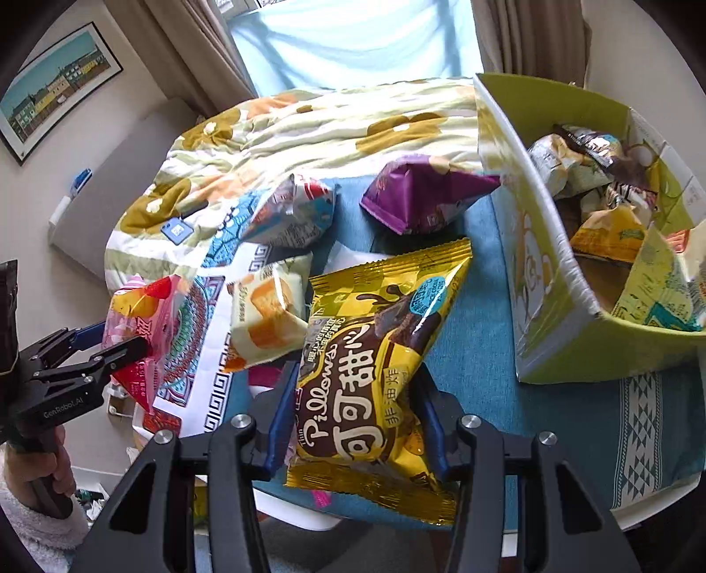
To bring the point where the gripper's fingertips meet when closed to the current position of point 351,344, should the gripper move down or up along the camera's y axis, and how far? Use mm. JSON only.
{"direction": "up", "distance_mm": 19}

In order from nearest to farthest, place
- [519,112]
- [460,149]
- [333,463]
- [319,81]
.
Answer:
[333,463], [519,112], [460,149], [319,81]

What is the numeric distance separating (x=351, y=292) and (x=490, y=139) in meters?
0.219

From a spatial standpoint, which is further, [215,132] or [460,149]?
[215,132]

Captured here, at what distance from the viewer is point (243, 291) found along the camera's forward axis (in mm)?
225

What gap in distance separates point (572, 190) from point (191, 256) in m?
0.866

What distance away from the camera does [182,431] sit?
236 mm

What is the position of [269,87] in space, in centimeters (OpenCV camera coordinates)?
(-47.4, -120.6, 112.8)

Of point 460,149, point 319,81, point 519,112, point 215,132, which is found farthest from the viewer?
point 319,81

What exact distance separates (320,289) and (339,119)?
2.782ft

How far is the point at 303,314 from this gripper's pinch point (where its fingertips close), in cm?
11.0

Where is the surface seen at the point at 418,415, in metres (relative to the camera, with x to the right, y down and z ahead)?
(0.024, 0.042, 0.090)

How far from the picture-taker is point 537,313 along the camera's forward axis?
129 mm

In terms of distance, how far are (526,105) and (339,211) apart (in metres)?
0.272

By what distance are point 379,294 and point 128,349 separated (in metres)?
0.213

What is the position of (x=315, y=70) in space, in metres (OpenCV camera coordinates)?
(-0.199, -1.210, 1.031)

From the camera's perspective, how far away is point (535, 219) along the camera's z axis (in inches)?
4.81

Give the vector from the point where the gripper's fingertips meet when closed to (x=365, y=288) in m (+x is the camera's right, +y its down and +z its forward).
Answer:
(0.005, -0.042, 0.003)

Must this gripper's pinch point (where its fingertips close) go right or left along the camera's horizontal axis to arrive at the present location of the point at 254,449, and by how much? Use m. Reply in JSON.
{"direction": "left", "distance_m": 0.030}

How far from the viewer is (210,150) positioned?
0.880 m

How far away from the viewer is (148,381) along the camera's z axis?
0.606 ft

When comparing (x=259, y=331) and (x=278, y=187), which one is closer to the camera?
(x=259, y=331)

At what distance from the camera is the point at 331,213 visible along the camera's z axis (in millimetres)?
262

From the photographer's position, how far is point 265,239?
253mm

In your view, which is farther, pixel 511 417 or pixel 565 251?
pixel 511 417

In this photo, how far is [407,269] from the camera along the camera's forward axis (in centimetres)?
12.4

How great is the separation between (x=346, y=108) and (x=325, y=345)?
3.181 ft
